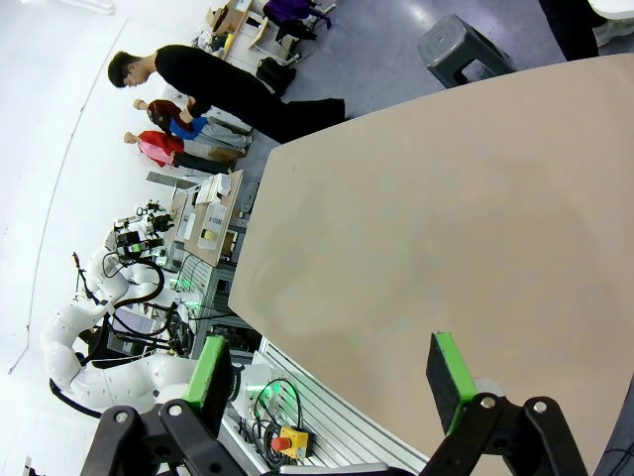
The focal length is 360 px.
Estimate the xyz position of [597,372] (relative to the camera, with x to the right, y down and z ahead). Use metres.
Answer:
(0.304, 0.140, 0.287)

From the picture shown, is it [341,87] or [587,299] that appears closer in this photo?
[587,299]

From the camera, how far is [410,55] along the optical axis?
219.7 cm

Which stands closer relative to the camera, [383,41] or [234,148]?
[383,41]

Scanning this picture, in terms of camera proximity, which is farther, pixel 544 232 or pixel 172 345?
pixel 172 345

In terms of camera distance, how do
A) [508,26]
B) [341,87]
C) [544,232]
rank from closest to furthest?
[544,232] → [508,26] → [341,87]

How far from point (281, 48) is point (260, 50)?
1.042 feet

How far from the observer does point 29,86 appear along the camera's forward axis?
124.79 inches

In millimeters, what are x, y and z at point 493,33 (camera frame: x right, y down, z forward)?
(958, -1148, 1562)

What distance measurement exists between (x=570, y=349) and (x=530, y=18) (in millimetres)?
1828

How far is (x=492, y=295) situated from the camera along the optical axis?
43.7 cm

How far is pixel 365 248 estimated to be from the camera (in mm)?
691

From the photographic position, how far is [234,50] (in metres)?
4.014

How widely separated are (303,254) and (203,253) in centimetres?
149.3

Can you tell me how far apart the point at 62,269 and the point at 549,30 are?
5.122 metres

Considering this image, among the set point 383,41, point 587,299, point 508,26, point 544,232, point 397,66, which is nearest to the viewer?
point 587,299

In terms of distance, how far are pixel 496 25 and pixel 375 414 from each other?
2001mm

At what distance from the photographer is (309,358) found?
748 millimetres

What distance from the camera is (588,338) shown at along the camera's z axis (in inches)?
12.18

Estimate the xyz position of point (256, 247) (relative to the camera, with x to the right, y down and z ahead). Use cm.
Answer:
(-20.5, 1.3, 116.5)

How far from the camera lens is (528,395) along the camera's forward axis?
349 mm

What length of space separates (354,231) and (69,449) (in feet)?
10.603

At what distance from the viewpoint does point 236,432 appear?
1.132 metres
